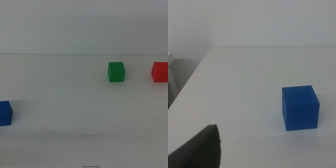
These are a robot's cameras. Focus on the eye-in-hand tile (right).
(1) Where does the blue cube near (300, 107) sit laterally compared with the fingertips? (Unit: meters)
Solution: right: 0.028 meters
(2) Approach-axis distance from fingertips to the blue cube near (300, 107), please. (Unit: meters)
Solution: 0.176 meters
